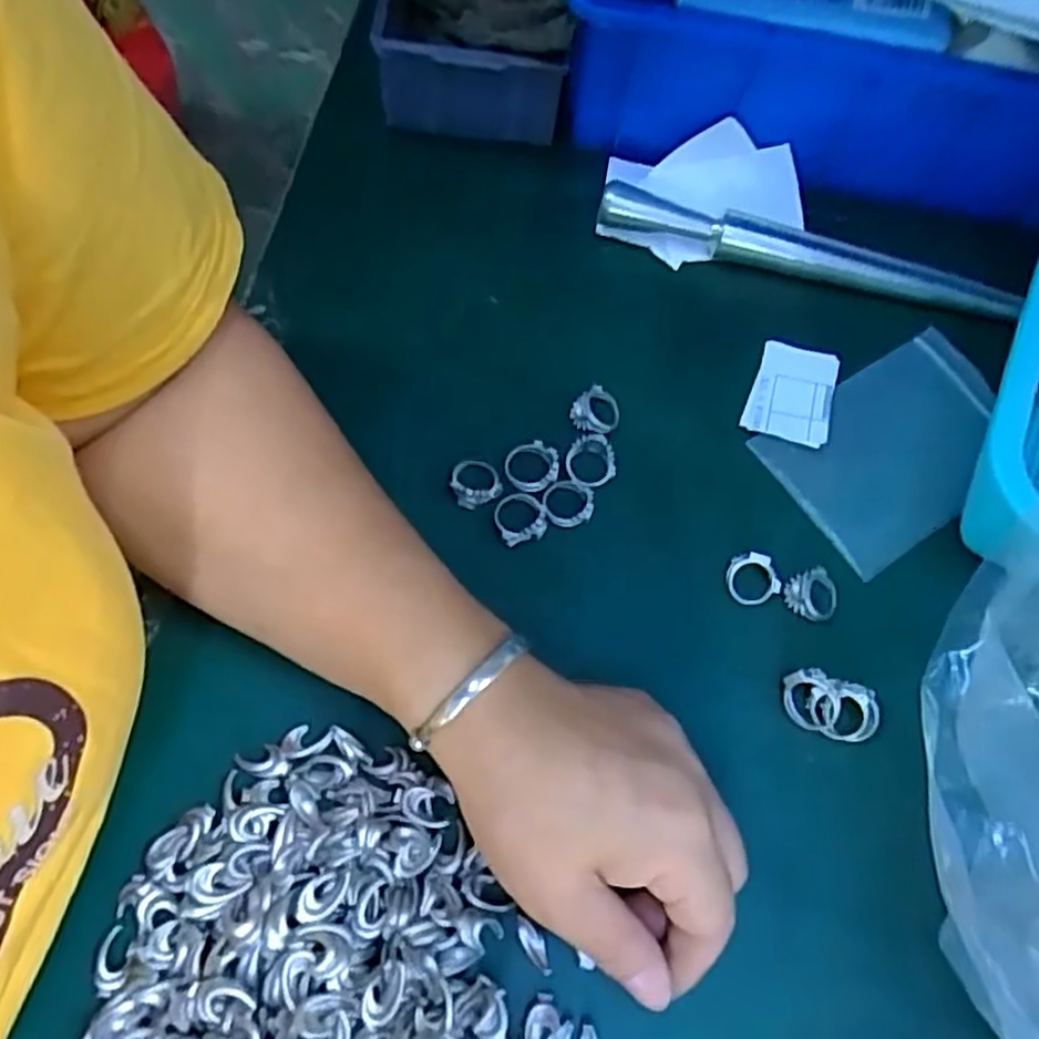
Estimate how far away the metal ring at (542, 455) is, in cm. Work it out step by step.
Opposite edges: (503, 466), (559, 466)
Real size ≈ 2.4 cm
Size in the image = 559 - 503 = 56 px
Focal length ≈ 790 px
Depth = focal length · real size / size in the image = 790 · 2.4 / 56 = 33.9 cm
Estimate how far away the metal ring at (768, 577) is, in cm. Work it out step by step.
Opposite edges: (724, 582), (782, 582)
Real size ≈ 2.4 cm
Size in the image = 782 - 724 = 58 px
Depth = focal length · real size / size in the image = 790 · 2.4 / 58 = 32.7 cm
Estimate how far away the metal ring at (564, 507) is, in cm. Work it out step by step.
Opposite edges: (542, 504), (593, 504)
Real size ≈ 2.2 cm
Size in the image = 593 - 542 = 51 px
Depth = focal length · real size / size in the image = 790 · 2.2 / 51 = 34.1 cm
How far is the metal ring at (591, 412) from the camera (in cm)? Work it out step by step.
Opposite edges: (568, 414), (619, 413)
Real size ≈ 2.3 cm
Size in the image = √((619 - 568)² + (414 - 413)²) = 51 px
Depth = focal length · real size / size in the image = 790 · 2.3 / 51 = 35.6 cm
